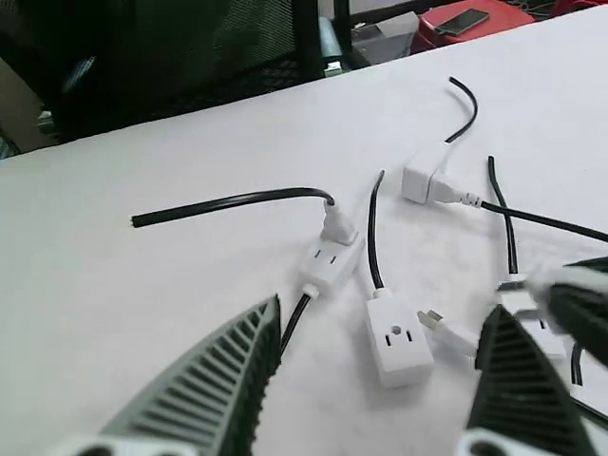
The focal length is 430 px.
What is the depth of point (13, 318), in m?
0.317
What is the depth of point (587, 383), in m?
0.238
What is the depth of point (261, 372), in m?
0.105
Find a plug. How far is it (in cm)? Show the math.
Position in the image: (400, 346)
Edge pixels: (385, 289), (410, 384)
Span in the image = √((410 − 385)² + (384 − 289)²) = 98 px
Actual span ≈ 6.1 cm
Distance from the camera = focal length × actual span / span in the image = 430 × 6.1 / 98 = 26.8 cm
